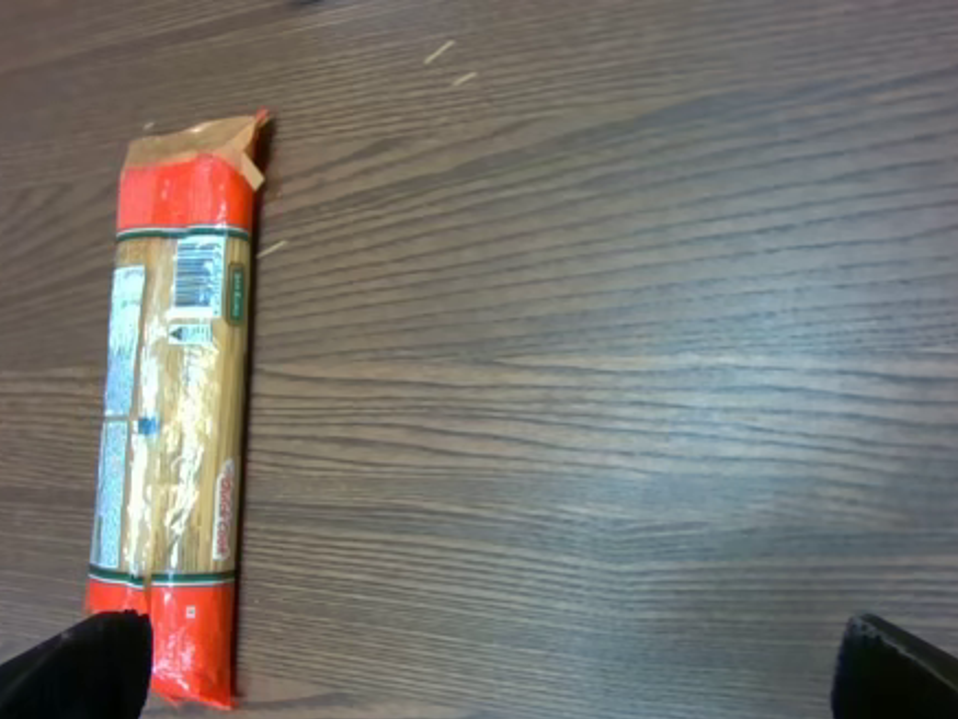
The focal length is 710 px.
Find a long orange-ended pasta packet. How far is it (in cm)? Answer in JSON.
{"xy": [178, 318], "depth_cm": 36.9}
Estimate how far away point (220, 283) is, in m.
0.370
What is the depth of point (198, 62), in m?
0.429
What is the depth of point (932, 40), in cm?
29.7
